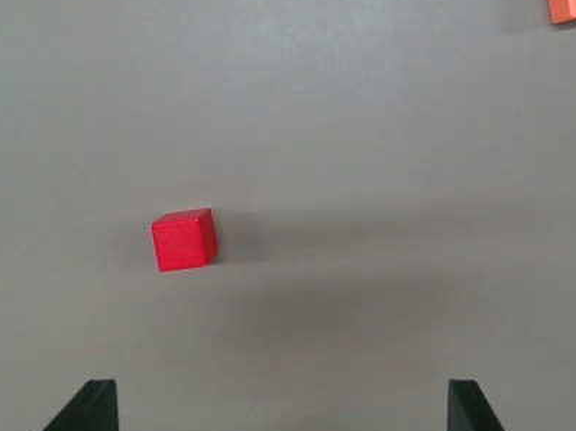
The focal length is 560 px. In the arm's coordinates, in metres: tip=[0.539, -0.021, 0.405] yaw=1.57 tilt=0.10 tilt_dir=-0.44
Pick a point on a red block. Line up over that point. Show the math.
Red block: pixel (181, 233)
Where the gripper would land: (326, 171)
Error right in the picture ≈ -0.135 m
Error up in the picture ≈ -0.046 m
Picture right, in the arm's axes = (cos(yaw), sin(yaw)) = (cos(1.57), sin(1.57)) = (0.001, 1.000)
Picture up, in the arm's axes = (-sin(yaw), cos(yaw)) = (-1.000, 0.001)
Move = error right × picture right + error up × picture up = -0.135 × (0.001, 1.000) + (-0.046) × (-1.000, 0.001) = (0.046, -0.135) m
Target = tip + move = (0.539, -0.021) + (0.046, -0.135) = (0.585, -0.156) m
Distance to move = √(0.046² + (-0.135)²) = 0.143 m
Lined up before the move (within 0.02 m)? 0.143 ≥ 0.02, so no
